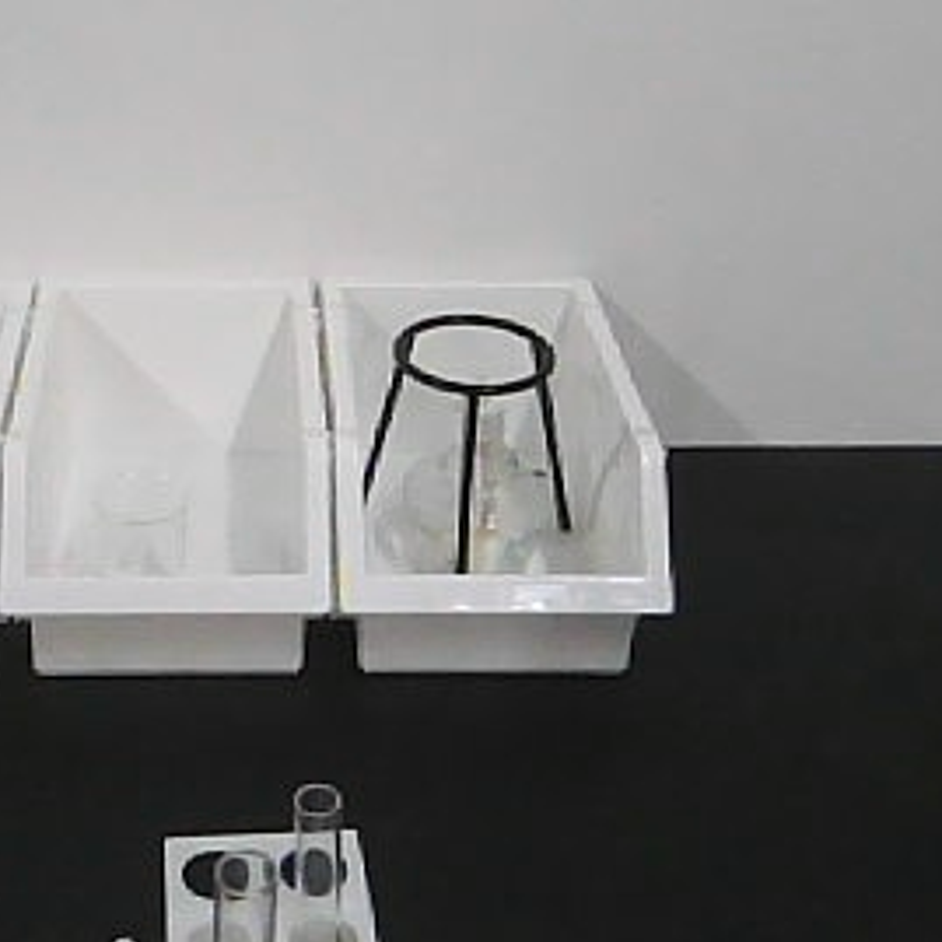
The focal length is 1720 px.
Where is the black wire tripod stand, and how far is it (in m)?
(474, 351), 0.981 m
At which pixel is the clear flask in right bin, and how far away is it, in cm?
(481, 502), 89.8 cm
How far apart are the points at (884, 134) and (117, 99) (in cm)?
42.3
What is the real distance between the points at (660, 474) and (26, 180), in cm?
38.1
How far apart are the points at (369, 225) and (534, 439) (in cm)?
15.8
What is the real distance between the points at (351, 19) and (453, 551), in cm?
28.6
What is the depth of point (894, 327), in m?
1.006
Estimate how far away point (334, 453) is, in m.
0.818
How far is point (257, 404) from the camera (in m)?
1.000
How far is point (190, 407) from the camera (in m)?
0.997
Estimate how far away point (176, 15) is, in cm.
91.9
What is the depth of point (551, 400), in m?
0.983
